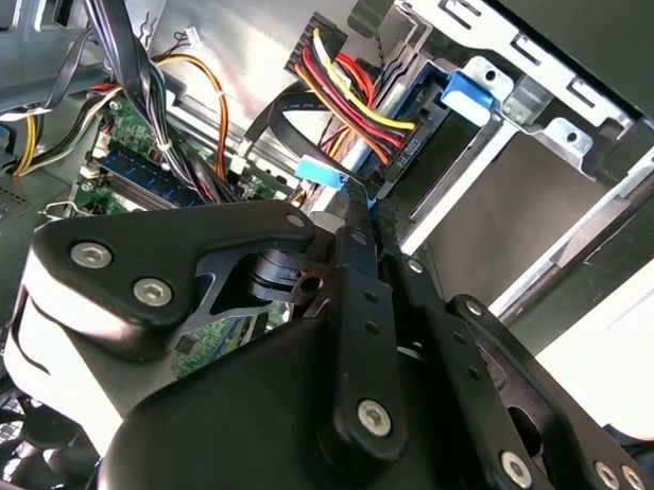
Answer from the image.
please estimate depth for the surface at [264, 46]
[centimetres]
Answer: 28.1 cm
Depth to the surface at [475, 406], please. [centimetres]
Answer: 7.4 cm
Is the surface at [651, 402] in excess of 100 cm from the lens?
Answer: No
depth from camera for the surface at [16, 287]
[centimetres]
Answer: 33.9 cm
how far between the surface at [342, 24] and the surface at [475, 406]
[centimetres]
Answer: 26.1 cm
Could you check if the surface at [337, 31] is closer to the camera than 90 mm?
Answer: No
